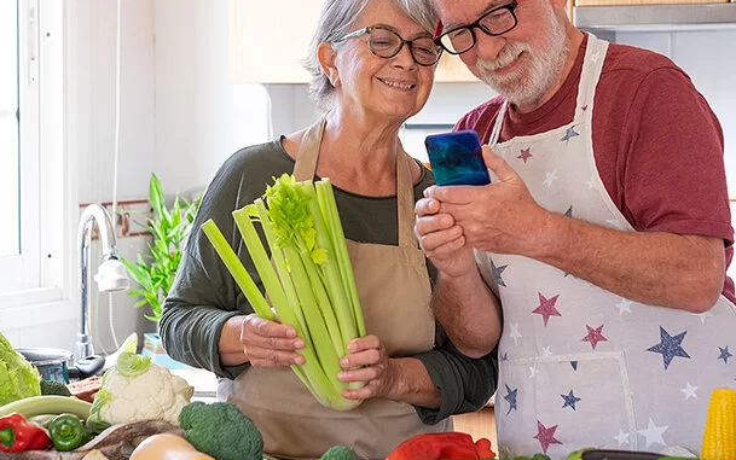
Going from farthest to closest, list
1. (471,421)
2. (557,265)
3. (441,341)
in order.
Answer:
(471,421), (441,341), (557,265)

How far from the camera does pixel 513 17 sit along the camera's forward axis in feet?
6.15

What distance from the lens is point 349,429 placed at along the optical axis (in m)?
2.09

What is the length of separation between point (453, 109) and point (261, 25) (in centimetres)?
64

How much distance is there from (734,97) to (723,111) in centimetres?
5

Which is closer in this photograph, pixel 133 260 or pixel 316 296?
pixel 316 296

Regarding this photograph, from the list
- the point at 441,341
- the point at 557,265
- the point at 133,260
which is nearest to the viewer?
the point at 557,265

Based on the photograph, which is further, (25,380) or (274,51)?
(274,51)

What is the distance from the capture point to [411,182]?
2.21 meters

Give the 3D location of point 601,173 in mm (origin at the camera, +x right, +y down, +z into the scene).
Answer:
(360, -88, 1894)

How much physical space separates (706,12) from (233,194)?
1648mm

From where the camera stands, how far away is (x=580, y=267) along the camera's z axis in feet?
5.71

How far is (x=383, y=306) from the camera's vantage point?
2147mm

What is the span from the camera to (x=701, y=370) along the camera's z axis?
185 cm

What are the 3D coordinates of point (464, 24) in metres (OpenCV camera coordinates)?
(0.15, -0.32, 1.89)

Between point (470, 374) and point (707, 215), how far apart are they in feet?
1.82

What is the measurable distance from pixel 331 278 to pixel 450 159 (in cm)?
34

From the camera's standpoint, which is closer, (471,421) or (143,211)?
(471,421)

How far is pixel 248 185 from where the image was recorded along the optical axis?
2.14 metres

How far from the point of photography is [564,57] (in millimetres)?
1946

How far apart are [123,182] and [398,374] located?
6.64ft

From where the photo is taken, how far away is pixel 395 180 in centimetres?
222

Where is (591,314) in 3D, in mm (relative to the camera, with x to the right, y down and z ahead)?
(345, 131, 1893)
